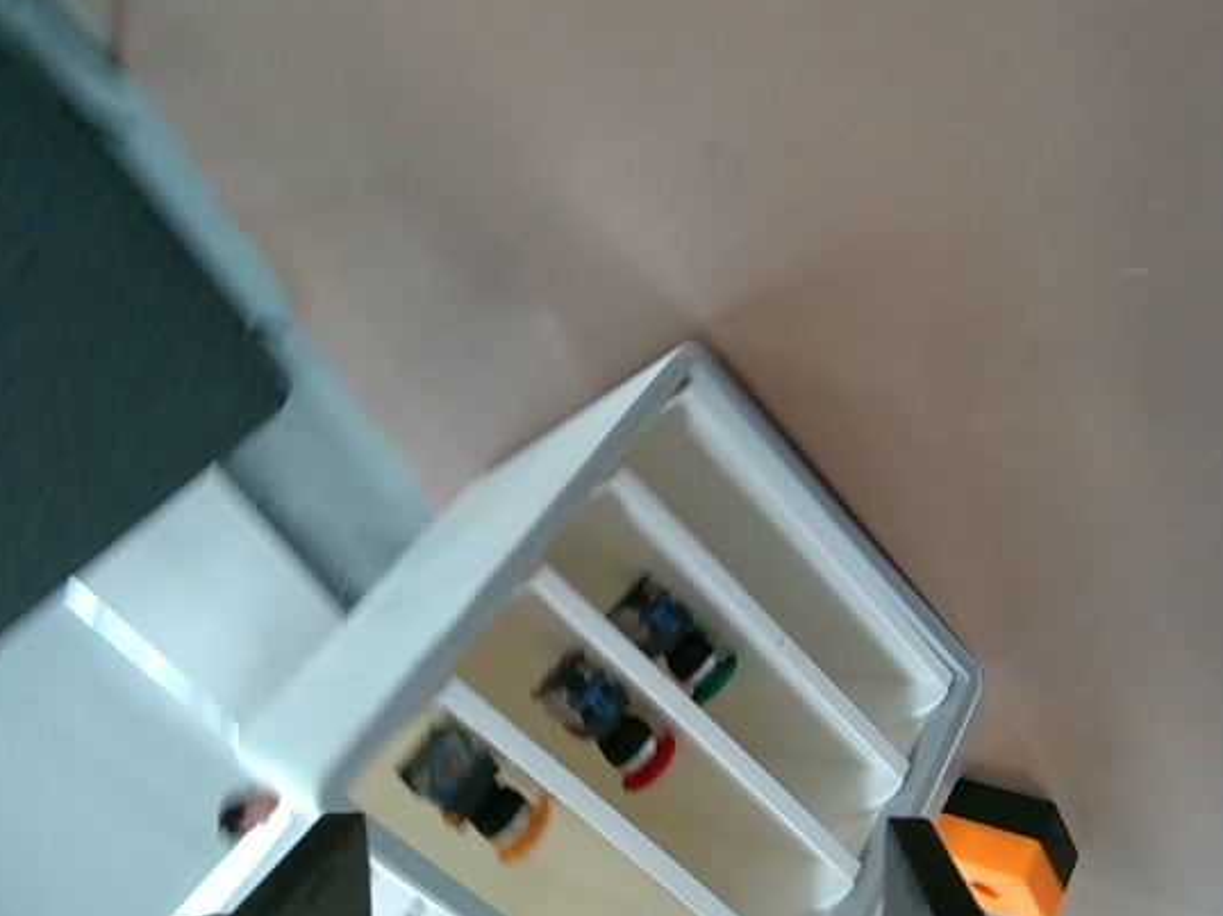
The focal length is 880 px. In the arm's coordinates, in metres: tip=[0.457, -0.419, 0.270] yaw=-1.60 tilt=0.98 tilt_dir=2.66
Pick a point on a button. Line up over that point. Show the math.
Button: pixel (476, 789)
Spot straight below the gripper: (1080, 164)
Gap right in the picture: about -0.142 m
Gap up in the picture: about -0.258 m
Picture right, in the arm's axes = (cos(yaw), sin(yaw)) = (cos(-1.60), sin(-1.60)) = (-0.029, -1.000)
Picture up, in the arm's axes = (-sin(yaw), cos(yaw)) = (1.000, -0.029)
Move = gap right * picture right + gap up * picture up = -0.142 * (-0.029, -1.000) + (-0.258) * (1.000, -0.029) = (-0.254, 0.149) m
Target = tip + move = (0.457, -0.419) + (-0.254, 0.149) = (0.203, -0.270) m
Length of the move = sqrt((-0.254)^2 + 0.149^2) = 0.294 m
Lined up before moving (within 0.02 m)? 0.294 >= 0.02, so no
